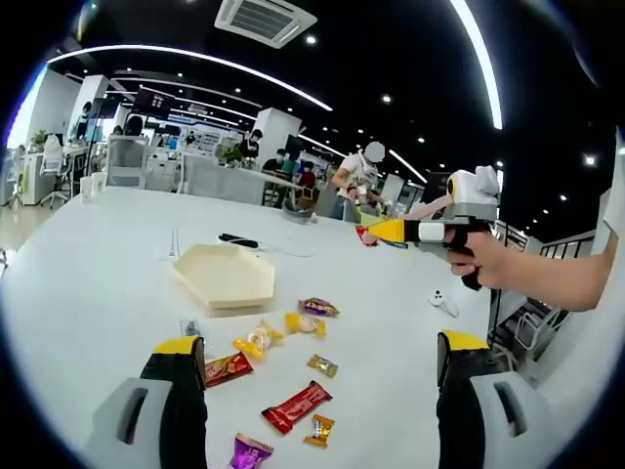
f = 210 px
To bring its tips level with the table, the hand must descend 16.6 cm.
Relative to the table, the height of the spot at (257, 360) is 0.0 cm.
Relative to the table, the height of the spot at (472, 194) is 30.7 cm.
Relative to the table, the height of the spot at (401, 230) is 22.4 cm.
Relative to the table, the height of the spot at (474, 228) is 26.8 cm.
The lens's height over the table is 24.8 cm.
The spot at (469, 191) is 30.8 cm above the table.
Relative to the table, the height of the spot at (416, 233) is 22.9 cm.
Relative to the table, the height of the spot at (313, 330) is 0.0 cm.
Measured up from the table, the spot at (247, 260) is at 1.8 cm.
